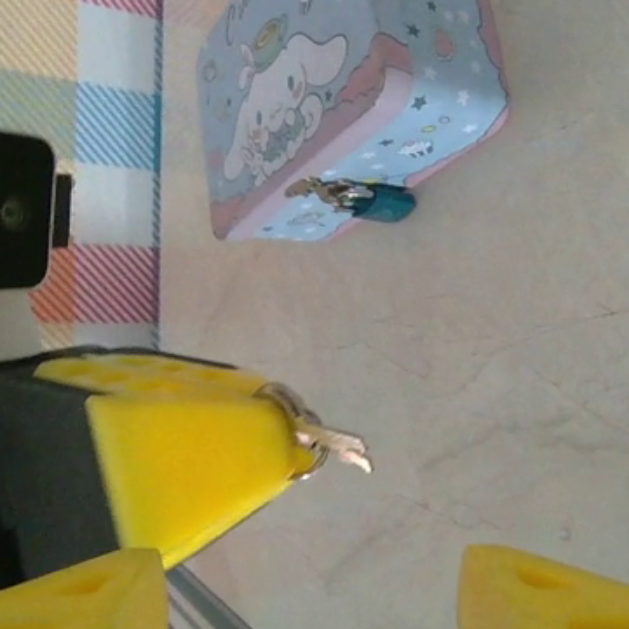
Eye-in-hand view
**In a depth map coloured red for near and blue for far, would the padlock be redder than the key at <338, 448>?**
no

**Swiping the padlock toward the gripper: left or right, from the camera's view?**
left

